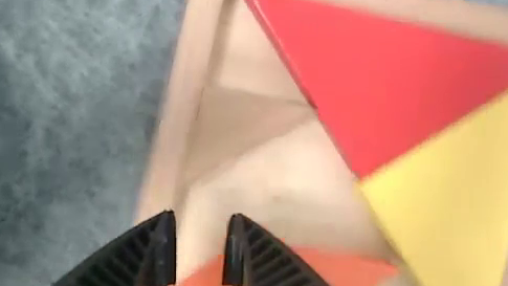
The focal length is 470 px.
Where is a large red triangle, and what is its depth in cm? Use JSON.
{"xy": [385, 81], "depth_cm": 14.3}
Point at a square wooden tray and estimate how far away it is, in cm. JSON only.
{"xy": [241, 144], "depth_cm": 14.7}
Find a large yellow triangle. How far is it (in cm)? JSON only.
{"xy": [444, 201], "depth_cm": 14.3}
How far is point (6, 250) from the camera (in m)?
0.146
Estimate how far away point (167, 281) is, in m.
0.112
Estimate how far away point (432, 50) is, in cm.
14.3
